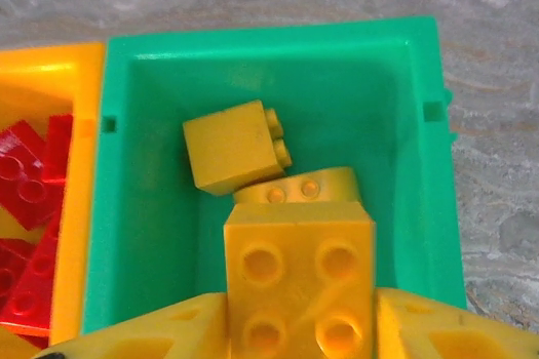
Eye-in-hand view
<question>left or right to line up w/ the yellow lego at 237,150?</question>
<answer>left</answer>
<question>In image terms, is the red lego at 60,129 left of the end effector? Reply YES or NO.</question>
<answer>YES</answer>
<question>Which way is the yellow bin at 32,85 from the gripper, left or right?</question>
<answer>left</answer>
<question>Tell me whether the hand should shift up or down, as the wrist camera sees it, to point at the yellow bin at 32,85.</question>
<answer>up</answer>
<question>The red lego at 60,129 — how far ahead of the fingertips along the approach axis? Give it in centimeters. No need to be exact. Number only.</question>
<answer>10</answer>
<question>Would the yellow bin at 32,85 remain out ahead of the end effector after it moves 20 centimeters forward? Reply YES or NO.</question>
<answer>NO</answer>
